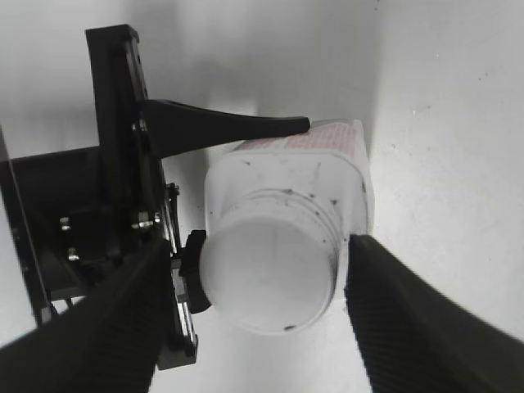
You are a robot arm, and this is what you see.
Q1. The bottle: how far in front of the fingers, along the direction the hand points?
A. 1.1 cm B. 2.3 cm C. 4.5 cm D. 8.9 cm
A1. A

Q2. In the image from the wrist camera, what shift lines the gripper up on the white cap?
A2. right: 0.2 cm / up: 0.5 cm

Q3. depth of the white cap
A. 11.5 cm B. 6.6 cm C. 19.9 cm
A3. A

Q4. What move in the plane normal to the approach direction makes the tool tip face the bottle head-on?
A4. right: 0.9 cm / up: 1.7 cm

